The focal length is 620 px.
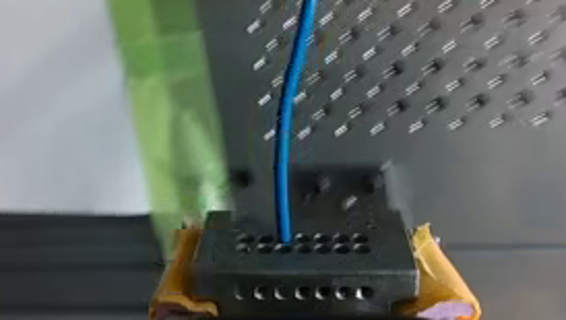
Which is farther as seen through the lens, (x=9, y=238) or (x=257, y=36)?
(x=9, y=238)

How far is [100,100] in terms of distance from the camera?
0.366 meters

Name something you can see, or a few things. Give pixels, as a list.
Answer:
- blue cable (296, 73)

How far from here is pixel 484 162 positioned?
1.053 feet

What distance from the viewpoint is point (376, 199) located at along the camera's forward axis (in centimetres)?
33.4

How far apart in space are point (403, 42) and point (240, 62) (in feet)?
0.289

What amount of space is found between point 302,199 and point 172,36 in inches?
4.56

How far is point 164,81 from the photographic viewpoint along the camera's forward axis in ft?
1.159

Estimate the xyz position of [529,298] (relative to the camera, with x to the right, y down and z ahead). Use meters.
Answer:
(0.132, 0.074, 0.332)

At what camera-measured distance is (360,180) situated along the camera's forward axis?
1.098 ft

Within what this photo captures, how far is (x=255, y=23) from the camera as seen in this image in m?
0.333

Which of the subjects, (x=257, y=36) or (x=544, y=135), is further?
(x=257, y=36)

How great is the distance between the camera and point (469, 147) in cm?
32.1

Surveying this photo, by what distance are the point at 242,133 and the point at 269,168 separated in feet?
0.082

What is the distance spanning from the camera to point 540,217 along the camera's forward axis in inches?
12.64

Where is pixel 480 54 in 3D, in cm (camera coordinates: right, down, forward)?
(9.8, -5.2, 30.9)

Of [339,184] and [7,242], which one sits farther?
[7,242]

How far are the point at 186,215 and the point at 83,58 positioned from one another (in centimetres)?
10.9
